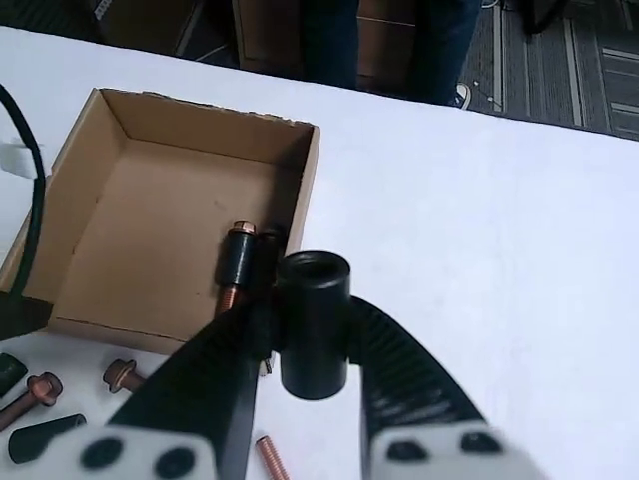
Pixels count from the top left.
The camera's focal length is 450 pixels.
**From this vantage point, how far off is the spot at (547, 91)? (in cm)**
132.2 cm

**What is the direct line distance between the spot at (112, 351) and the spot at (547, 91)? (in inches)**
55.0 in

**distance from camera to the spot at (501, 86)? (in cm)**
132.0 cm

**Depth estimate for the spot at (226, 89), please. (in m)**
0.372 m

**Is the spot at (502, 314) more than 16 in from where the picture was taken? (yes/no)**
No

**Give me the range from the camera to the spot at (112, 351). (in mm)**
275 mm

